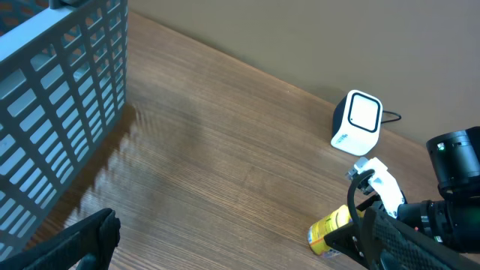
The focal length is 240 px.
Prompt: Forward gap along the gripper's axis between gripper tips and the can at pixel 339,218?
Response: The can at pixel 339,218: 194 millimeters.

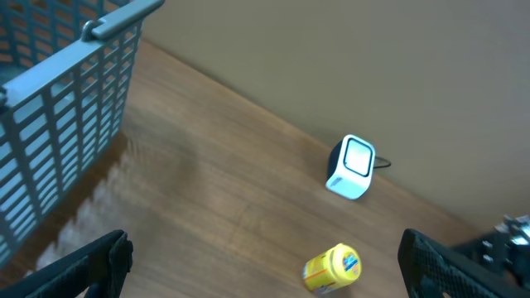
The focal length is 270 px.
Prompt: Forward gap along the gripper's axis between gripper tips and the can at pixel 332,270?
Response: The can at pixel 332,270: 207 millimeters.

